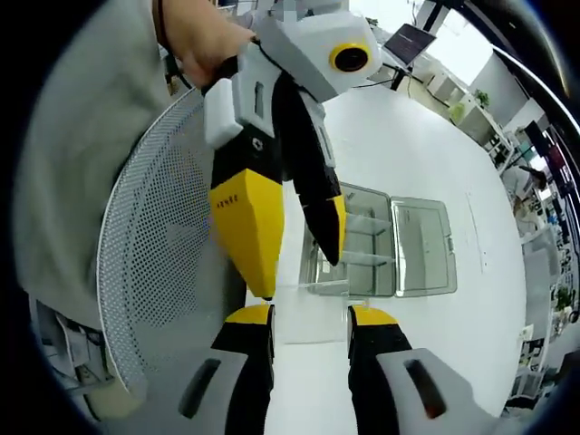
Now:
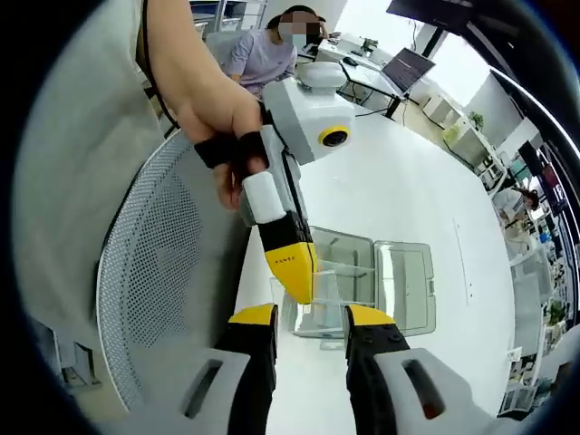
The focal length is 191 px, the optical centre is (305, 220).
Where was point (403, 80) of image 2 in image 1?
[406, 53]
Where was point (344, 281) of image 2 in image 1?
[363, 239]
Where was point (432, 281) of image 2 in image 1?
[450, 238]
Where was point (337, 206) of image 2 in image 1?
[350, 166]
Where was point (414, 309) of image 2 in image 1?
[434, 267]
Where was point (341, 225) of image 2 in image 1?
[355, 184]
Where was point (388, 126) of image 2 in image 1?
[394, 96]
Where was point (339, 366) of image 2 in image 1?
hidden
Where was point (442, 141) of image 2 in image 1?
[448, 119]
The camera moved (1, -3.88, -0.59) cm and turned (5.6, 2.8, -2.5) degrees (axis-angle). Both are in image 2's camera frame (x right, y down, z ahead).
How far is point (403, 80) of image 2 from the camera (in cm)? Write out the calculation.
Same point in image 1: (406, 53)
Lens distortion: too large to triangulate
Depth by eye ≈ 60.6 cm
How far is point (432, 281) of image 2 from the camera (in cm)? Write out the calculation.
Same point in image 1: (450, 238)
Lens distortion: too large to triangulate
Depth by eye ≈ 27.1 cm
